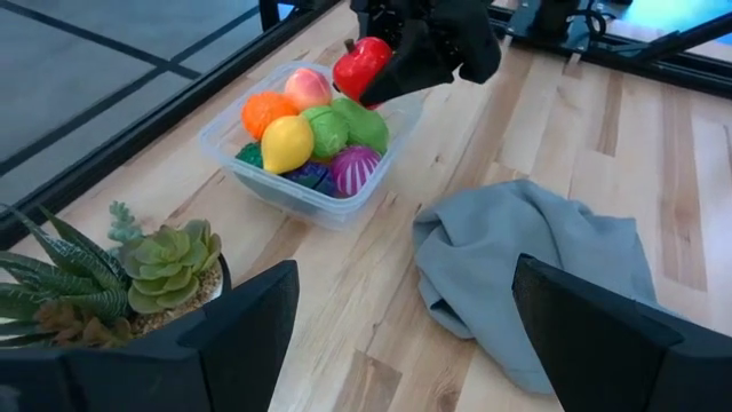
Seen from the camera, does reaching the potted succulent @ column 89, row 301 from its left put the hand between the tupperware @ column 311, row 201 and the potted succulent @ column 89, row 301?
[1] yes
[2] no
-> 2
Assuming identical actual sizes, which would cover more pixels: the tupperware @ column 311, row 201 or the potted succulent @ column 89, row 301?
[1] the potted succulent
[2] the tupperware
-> 1
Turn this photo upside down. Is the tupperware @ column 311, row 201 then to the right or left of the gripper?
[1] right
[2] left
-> 1
